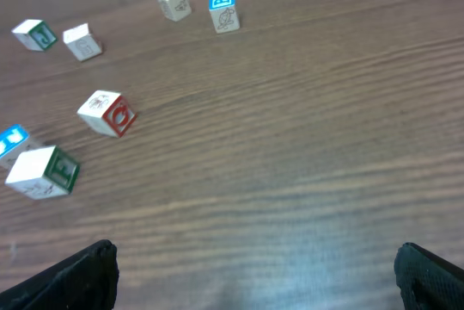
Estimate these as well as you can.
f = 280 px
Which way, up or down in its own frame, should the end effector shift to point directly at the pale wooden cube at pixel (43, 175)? Down.
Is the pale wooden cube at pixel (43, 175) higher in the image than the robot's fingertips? Yes.
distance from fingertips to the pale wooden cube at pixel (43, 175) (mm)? 203 millimetres.
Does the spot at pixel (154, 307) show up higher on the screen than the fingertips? No.
